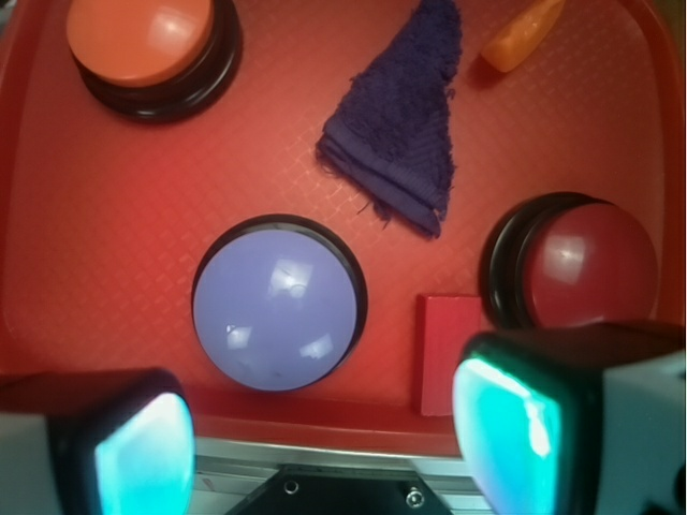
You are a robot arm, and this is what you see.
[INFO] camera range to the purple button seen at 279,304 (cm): 14.8
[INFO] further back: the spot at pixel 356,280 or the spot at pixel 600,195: spot at pixel 600,195
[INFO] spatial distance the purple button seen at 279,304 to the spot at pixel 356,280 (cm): 3.7
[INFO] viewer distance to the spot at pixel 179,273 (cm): 18.1
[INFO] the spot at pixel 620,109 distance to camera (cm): 18.9
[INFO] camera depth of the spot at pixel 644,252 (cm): 15.7
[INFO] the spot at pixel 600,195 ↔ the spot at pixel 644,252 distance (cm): 4.6
